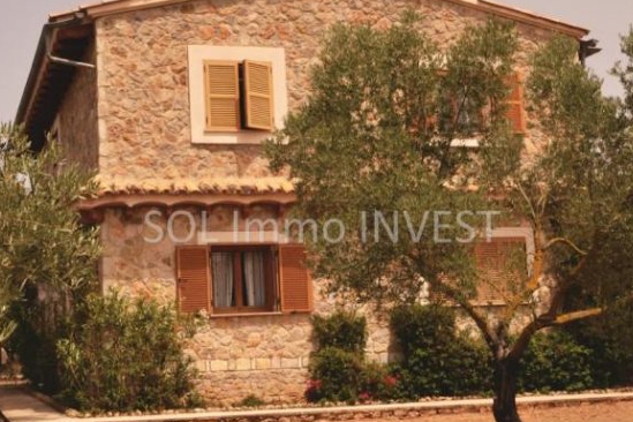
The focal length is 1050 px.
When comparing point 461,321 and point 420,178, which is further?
point 461,321

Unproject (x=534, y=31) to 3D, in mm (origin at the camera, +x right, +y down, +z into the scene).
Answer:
(4106, -3379, 19746)

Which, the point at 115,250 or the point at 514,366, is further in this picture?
the point at 115,250

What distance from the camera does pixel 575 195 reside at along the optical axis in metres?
11.3

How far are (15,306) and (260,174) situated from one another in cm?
701

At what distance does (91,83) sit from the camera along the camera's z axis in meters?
17.7

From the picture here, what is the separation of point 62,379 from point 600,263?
349 inches

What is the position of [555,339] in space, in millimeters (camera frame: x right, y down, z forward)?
(4158, 2240, 18281)

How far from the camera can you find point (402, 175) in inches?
402

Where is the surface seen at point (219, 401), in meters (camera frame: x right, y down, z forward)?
(-1.55, 3.05, 16.70)

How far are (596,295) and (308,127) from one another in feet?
12.4

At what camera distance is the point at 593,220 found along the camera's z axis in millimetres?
10881

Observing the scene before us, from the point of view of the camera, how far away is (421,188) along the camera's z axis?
1008 centimetres

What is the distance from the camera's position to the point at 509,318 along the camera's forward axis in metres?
11.7

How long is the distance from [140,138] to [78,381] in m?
4.07

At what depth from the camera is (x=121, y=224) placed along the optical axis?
16.6 metres

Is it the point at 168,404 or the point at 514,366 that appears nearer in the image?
the point at 514,366

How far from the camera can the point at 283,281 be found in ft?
56.5

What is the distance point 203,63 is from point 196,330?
4494 mm

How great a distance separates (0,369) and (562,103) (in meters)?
19.9

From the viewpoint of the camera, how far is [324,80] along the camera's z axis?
11.2m
